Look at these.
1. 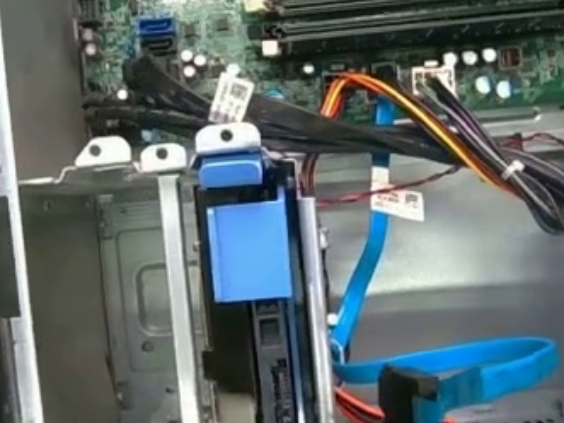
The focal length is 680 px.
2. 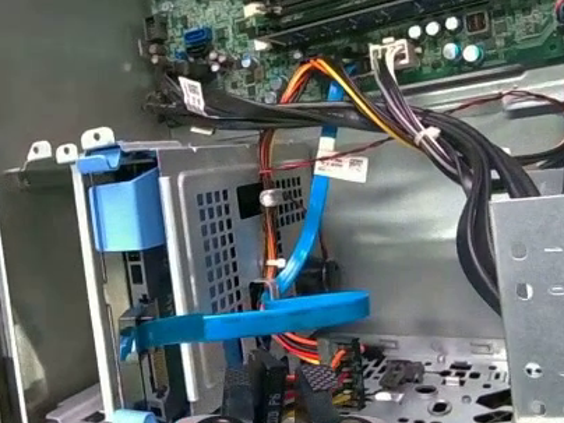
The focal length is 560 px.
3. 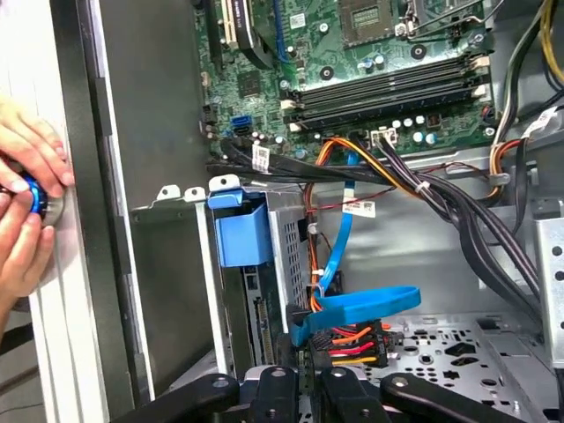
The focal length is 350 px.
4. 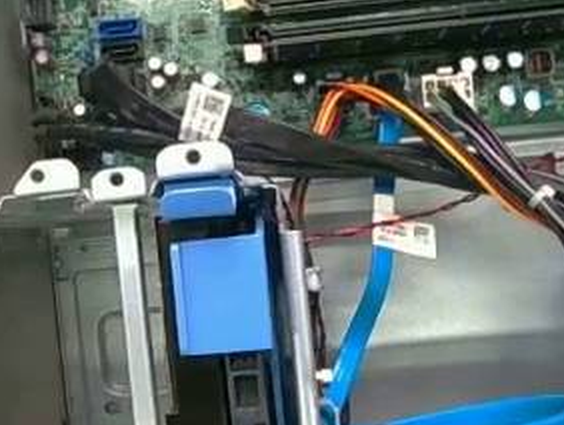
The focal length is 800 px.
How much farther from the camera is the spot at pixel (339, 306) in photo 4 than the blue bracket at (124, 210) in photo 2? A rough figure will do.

13 cm

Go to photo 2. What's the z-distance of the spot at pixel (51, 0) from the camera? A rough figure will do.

28 cm

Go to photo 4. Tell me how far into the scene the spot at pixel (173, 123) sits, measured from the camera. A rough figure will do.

26 cm

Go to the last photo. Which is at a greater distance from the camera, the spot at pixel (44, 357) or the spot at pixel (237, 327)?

The spot at pixel (44, 357)

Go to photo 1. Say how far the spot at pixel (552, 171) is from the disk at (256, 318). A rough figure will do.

15 cm

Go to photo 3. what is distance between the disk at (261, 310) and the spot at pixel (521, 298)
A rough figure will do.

13 cm

